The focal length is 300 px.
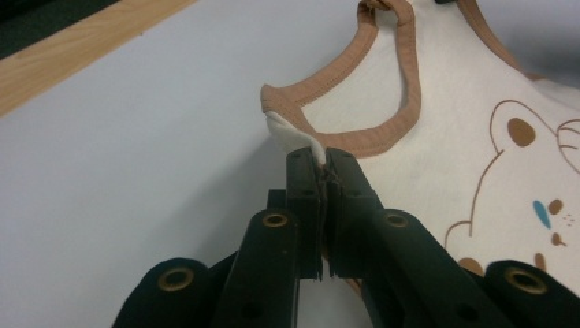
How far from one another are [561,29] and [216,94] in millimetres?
369

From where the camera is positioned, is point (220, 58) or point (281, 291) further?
point (220, 58)

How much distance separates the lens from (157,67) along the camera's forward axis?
25.9 centimetres

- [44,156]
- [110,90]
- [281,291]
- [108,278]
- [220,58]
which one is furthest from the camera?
[220,58]

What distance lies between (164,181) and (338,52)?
0.627 ft

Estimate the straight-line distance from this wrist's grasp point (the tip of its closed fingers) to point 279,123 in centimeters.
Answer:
2.8

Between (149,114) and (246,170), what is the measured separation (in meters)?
0.093

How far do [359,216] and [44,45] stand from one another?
37.4 centimetres

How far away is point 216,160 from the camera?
0.209 metres

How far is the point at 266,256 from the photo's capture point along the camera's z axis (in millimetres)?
62

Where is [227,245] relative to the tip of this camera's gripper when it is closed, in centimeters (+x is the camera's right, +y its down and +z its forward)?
(-4.7, 4.1, 6.3)

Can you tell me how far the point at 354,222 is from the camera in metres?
0.079

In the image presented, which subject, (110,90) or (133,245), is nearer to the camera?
(133,245)

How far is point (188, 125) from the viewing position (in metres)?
0.225

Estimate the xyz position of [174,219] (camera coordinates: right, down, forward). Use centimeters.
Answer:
(-7.2, 3.4, 18.5)

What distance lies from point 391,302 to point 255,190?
5.57 inches

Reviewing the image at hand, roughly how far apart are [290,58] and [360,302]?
0.209m

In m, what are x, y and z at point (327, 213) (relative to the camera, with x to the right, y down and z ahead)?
(0.011, 0.015, 0.087)

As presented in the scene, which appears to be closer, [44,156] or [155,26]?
[44,156]

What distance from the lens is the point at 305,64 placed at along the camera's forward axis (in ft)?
0.876

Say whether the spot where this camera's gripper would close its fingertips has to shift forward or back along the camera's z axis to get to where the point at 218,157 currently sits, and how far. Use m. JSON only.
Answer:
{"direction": "forward", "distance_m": 0.096}

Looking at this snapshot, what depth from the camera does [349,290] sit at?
0.164m

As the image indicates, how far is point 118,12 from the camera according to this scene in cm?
33.6

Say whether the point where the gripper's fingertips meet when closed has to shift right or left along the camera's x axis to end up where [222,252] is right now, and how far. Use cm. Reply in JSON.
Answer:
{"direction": "left", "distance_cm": 4.9}

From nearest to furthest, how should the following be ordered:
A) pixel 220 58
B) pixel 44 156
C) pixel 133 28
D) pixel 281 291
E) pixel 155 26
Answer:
pixel 281 291 → pixel 44 156 → pixel 220 58 → pixel 155 26 → pixel 133 28

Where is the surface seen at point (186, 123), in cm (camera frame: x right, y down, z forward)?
(-7.9, -3.1, 22.6)

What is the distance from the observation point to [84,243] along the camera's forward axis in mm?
174
